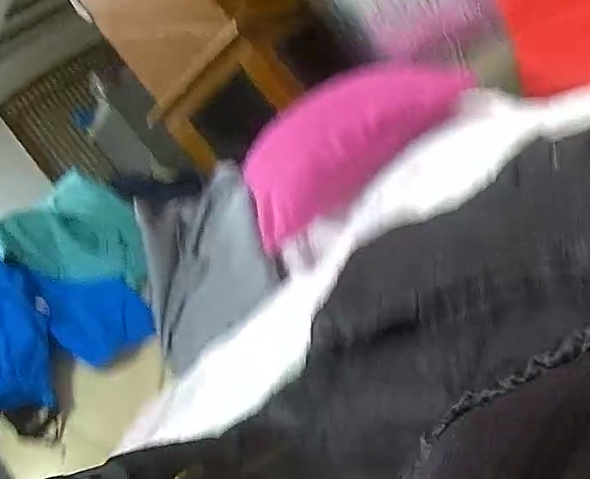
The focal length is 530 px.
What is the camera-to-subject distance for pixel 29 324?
83.3 cm

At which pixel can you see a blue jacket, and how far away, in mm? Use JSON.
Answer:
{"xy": [22, 317], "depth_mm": 836}

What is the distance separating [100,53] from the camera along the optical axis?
451.4cm

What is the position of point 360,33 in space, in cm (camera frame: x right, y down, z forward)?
(12.7, -49.5, 118.9)

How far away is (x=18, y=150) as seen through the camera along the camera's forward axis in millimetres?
3752

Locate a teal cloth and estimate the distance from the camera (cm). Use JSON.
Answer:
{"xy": [81, 231], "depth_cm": 105.9}

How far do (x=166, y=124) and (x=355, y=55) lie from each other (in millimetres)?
524

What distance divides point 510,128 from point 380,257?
355mm

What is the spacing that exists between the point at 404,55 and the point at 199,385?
2.813ft

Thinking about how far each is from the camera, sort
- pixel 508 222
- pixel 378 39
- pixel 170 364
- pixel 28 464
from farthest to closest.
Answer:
pixel 378 39 → pixel 170 364 → pixel 28 464 → pixel 508 222

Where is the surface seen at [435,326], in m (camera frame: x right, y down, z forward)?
(0.114, 0.070, 0.410)

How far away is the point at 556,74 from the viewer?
79.1 cm

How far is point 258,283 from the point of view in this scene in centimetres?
92.1

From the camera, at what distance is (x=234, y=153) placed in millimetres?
1371

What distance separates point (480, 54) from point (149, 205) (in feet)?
2.539

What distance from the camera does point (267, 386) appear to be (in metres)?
0.582

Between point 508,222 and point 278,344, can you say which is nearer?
point 508,222

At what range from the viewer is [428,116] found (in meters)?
0.764

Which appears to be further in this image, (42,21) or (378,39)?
(42,21)
